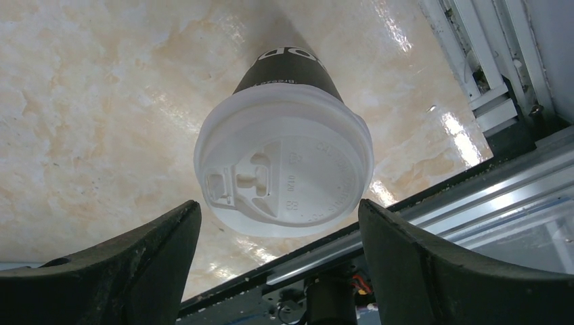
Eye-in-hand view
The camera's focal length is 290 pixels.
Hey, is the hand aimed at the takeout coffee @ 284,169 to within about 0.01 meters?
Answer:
no
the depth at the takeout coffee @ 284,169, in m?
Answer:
0.135
